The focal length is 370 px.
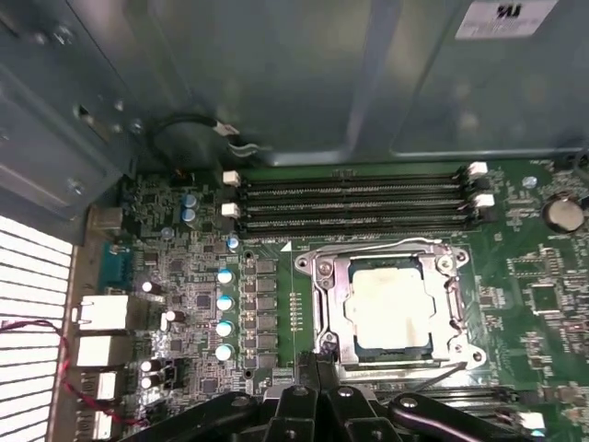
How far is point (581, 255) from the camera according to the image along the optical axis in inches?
8.61

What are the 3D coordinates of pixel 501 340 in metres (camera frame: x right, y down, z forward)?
(0.118, 0.065, 0.205)

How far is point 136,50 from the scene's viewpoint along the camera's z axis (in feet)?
0.468

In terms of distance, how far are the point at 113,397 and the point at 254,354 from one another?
74 millimetres

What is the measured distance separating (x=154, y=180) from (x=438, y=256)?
0.602ft

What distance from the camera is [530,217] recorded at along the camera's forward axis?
22.6 cm

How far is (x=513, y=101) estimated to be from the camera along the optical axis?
0.181 m

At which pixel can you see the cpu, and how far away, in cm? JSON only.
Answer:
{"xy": [391, 308], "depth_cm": 20.3}

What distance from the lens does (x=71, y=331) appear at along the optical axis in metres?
0.178

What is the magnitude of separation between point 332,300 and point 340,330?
0.054 ft

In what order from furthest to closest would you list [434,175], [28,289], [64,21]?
1. [434,175]
2. [28,289]
3. [64,21]

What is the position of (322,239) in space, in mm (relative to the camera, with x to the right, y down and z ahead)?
(18, 8, 223)

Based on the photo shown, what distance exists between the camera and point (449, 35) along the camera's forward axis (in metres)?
0.139

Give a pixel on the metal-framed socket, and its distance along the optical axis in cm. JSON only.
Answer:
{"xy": [324, 277], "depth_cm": 21.1}

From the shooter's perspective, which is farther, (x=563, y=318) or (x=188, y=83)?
(x=563, y=318)

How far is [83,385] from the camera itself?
0.186m

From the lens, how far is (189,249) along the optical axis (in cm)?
22.3

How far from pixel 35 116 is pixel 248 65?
0.272ft

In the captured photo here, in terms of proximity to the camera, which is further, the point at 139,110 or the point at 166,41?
the point at 139,110
